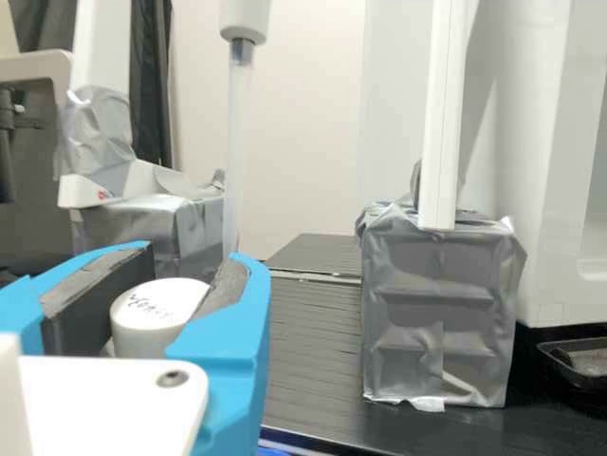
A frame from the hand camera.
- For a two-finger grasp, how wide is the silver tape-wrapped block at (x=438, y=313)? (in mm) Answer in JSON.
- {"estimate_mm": 87}
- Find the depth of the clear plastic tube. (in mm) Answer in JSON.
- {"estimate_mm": 276}
